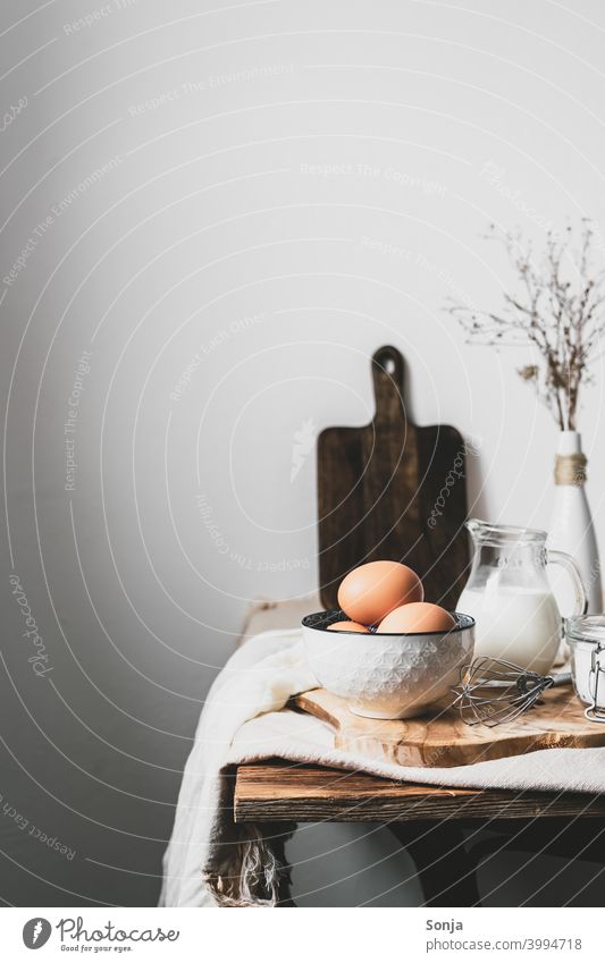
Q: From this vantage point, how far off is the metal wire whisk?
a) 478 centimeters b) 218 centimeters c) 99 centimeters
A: c
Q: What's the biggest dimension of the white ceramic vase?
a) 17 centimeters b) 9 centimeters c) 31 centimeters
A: a
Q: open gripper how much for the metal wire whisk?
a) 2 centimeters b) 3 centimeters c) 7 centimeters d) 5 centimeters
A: d
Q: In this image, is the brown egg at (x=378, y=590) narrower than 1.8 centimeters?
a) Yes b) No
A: b
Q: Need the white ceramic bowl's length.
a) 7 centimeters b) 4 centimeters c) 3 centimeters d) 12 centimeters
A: d
